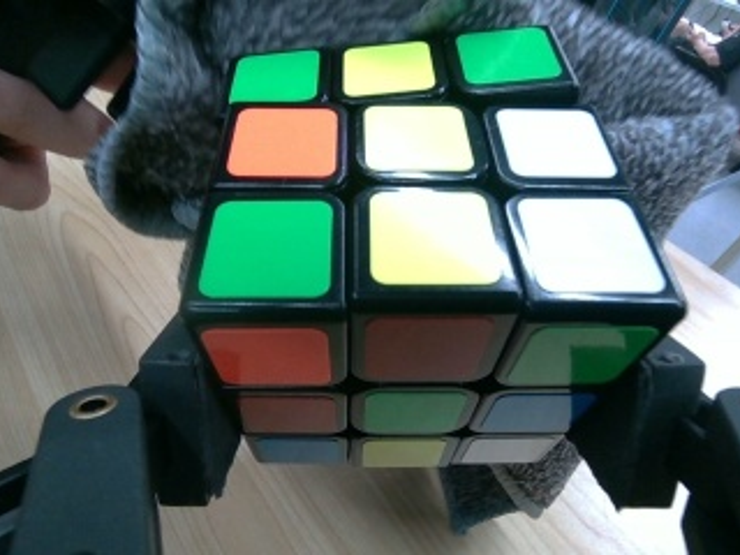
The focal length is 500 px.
How far off is the puzzle cube at (x=422, y=218) from whoever took this picture (m)? Digits only. 0.070
Is the spot at (x=54, y=24) less than 0.07 m away from where the picture was taken? no
depth of the spot at (x=200, y=283)
Give it in m. Digits only. 0.064
